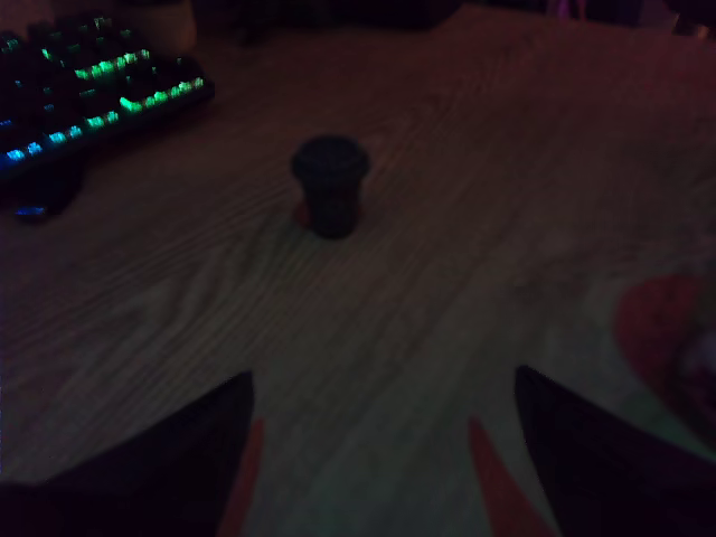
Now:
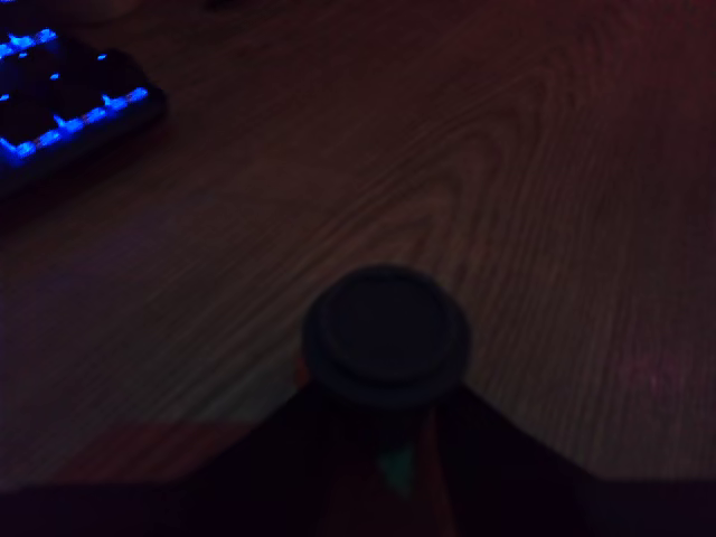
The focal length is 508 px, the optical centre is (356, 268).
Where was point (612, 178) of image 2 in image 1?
[489, 127]
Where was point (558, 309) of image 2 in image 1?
[434, 183]
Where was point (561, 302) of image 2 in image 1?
[436, 180]
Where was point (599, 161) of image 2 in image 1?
[484, 119]
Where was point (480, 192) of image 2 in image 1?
[403, 136]
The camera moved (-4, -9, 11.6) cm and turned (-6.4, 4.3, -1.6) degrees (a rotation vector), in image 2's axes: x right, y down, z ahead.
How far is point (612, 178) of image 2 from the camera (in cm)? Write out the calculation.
In image 1: (489, 127)
Lens distortion: small
Corrected for the turn = (489, 127) rotated by (6.4, -4.3, 1.6) degrees = (458, 70)
Disparity in x = 458 - 612 = -154 px
Pixels from centre = 458 - 356 = 102 px
Depth = (focal length × move right - pixels from centre × move ahead) / disparity = (508 × (-4) - 102 × 11.6) / (-154) = (-2032 - 1183.2) / (-154) = -3215.2 / (-154) = 20.9 cm
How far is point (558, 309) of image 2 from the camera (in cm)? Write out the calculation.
In image 1: (434, 183)
Lens distortion: small
Corrected for the turn = (434, 183) rotated by (6.4, -4.3, 1.6) degrees = (400, 126)
Disparity in y = 126 - 309 = -183 px
Pixels from centre = 126 - 268 = -142 px
Depth = (focal length × move down - pixels from centre × move ahead) / disparity = (508 × (-9) - (-142) × 11.6) / (-183) = (-4572 - (-1647.2)) / (-183) = -2924.8 / (-183) = 16.0 cm
